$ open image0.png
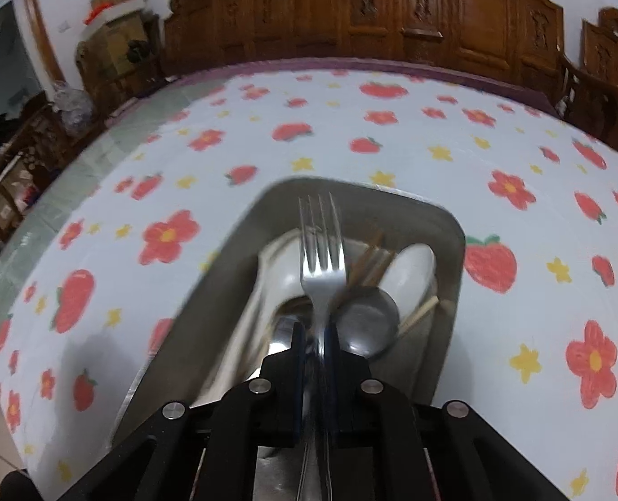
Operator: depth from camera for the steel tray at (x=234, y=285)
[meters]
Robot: 0.163
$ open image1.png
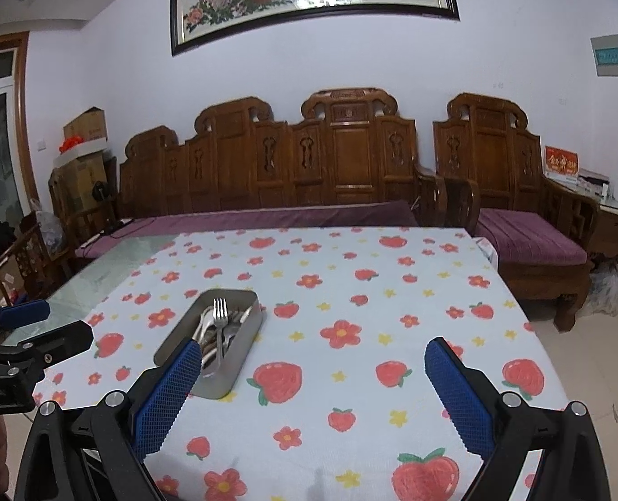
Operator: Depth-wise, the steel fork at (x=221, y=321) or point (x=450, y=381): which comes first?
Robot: point (x=450, y=381)
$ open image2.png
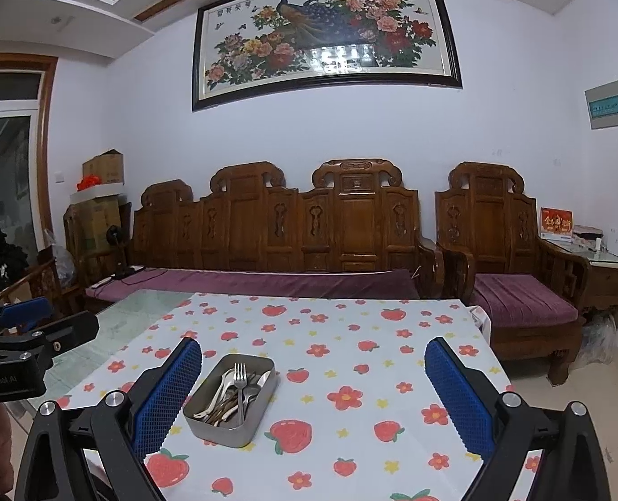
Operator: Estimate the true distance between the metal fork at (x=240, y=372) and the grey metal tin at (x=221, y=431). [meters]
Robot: 0.187
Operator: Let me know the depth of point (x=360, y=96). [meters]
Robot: 1.470
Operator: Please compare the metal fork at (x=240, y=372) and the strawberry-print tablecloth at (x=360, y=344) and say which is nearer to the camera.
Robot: metal fork
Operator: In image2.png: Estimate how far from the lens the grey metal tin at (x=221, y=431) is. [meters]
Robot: 0.357
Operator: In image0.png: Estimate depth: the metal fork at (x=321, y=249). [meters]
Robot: 0.155
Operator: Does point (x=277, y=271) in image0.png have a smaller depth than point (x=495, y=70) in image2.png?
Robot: yes
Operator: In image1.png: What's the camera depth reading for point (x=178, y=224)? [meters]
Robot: 1.491
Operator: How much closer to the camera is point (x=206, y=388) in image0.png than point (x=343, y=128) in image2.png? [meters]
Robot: 1.390
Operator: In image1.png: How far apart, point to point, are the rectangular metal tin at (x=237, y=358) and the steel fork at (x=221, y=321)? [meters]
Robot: 0.111
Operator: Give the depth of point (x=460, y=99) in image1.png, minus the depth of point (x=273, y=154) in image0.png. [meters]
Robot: 0.887
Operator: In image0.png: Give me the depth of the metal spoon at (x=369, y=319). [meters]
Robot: 0.150
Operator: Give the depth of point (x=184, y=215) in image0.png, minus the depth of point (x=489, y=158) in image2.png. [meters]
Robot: -1.097
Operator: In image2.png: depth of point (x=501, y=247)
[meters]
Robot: 1.355
